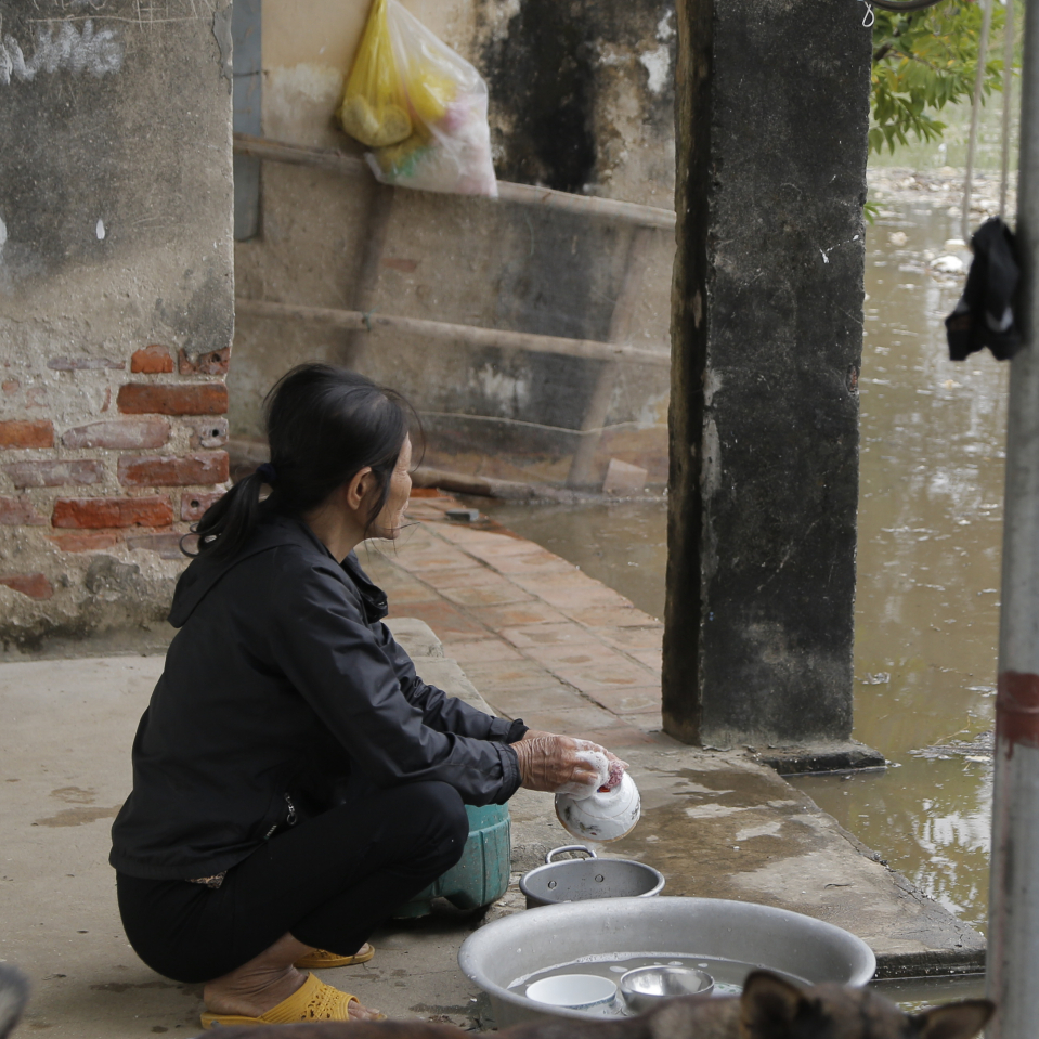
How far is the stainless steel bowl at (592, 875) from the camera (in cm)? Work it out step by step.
Edge pixels: (520, 889), (663, 874)
Physical size ≈ 29.4 cm
Size in pixels = √((663 - 520)² + (889 - 874)²) = 144 px
Focal length ≈ 1860 px
Distance = focal length · physical size / size in pixels = 1860 · 29.4 / 144 = 379.8 cm
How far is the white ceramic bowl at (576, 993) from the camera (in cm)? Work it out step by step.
Edge pixels: (526, 987), (615, 996)
Physical size ≈ 15.6 cm
Size in pixels = √((615 - 526)² + (996 - 987)²) = 89 px
Distance = focal length · physical size / size in pixels = 1860 · 15.6 / 89 = 326.0 cm
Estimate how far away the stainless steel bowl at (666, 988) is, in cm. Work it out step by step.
Edge pixels: (620, 997), (709, 974)
Physical size ≈ 16.3 cm
Size in pixels = √((709 - 620)² + (997 - 974)²) = 92 px
Distance = focal length · physical size / size in pixels = 1860 · 16.3 / 92 = 329.5 cm
